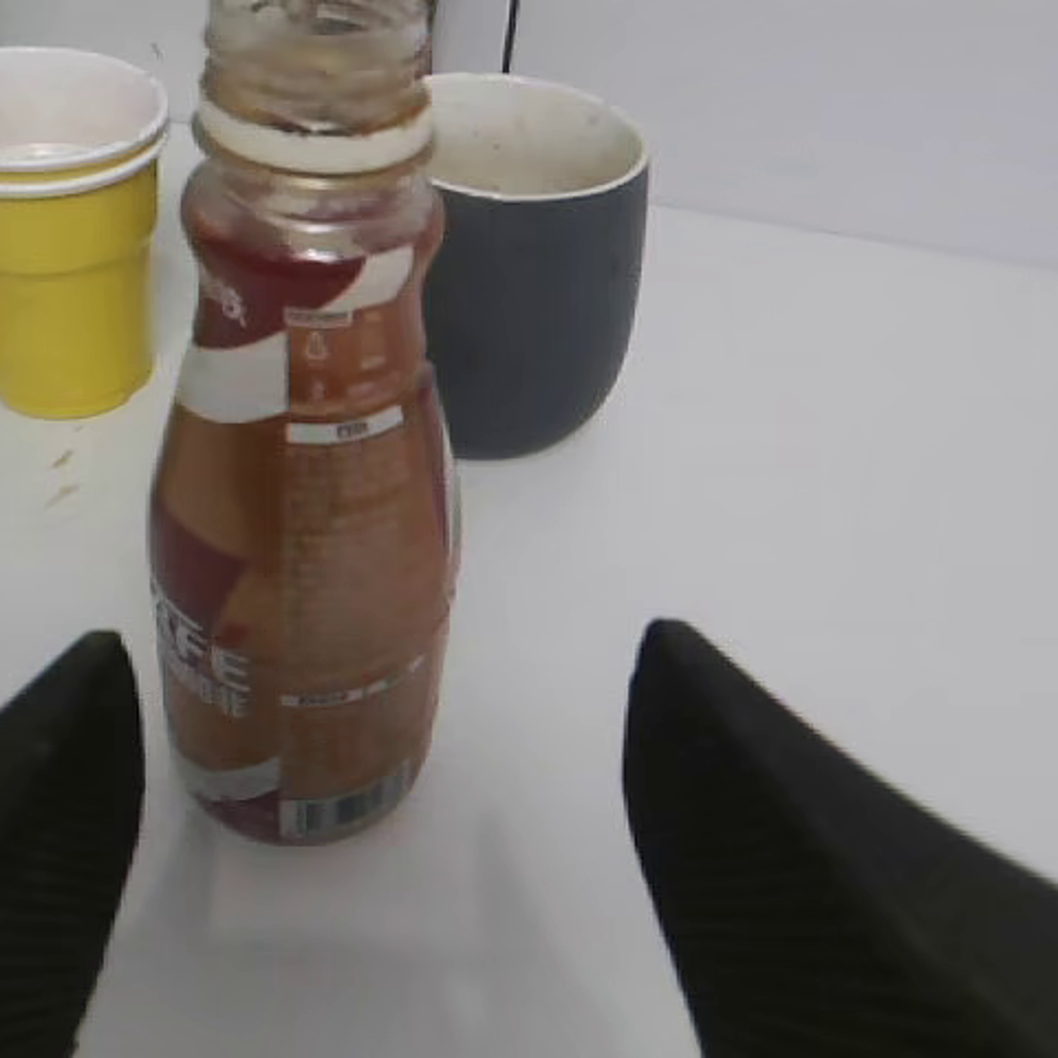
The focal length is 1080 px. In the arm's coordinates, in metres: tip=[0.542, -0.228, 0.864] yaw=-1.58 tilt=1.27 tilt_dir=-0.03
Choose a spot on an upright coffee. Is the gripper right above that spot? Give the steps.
Upright coffee: pixel (305, 463)
Where the gripper would land: below the picture
Offset right in the picture ~ -0.011 m
Offset up in the picture ~ 0.047 m
Picture right, in the arm's axes = (cos(yaw), sin(yaw)) = (cos(-1.58), sin(-1.58)) = (-0.009, -1.000)
Picture up, in the arm's axes = (-sin(yaw), cos(yaw)) = (1.000, -0.009)
Move = offset right * picture right + offset up * picture up = -0.011 * (-0.009, -1.000) + 0.047 * (1.000, -0.009) = (0.047, 0.011) m
Goal = tip + move = (0.542, -0.228) + (0.047, 0.011) = (0.589, -0.217) m
Length of the move = sqrt(0.047**2 + 0.011**2) = 0.048 m
Lined up (within 0.02 m)? 0.048 >= 0.02, so no
